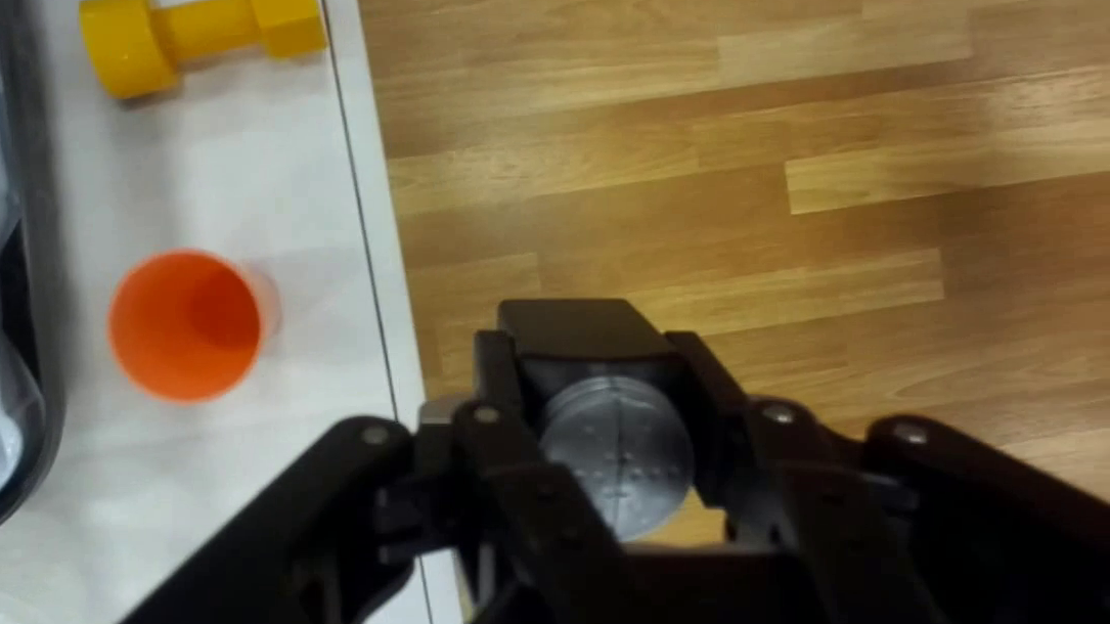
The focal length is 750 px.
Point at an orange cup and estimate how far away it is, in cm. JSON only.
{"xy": [193, 309], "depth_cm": 23.3}
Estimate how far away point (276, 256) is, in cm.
25.0
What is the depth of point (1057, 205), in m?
0.386
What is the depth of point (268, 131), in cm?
24.6
